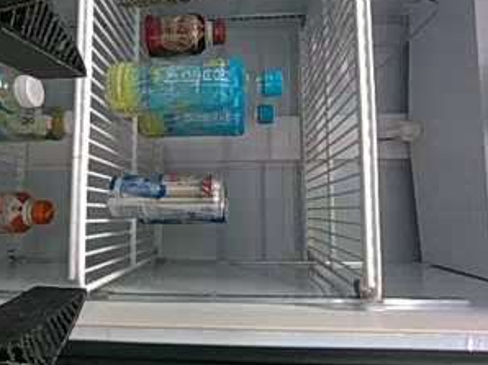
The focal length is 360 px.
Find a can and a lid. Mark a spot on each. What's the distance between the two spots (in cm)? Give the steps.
Can: pixel (174, 198), depth ≈ 40.8 cm
Lid: pixel (30, 92), depth ≈ 44.0 cm
Gap across the image ≈ 22.6 cm
Depth gap = 44.0 - 40.8 = 3.2 cm
Straight-line distance = √(gap across the image² + depth gap²) = √(22.6² + 3.2²) = 22.8 cm
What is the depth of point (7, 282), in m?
0.463
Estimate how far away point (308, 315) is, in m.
0.314
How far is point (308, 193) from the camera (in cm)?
65.0
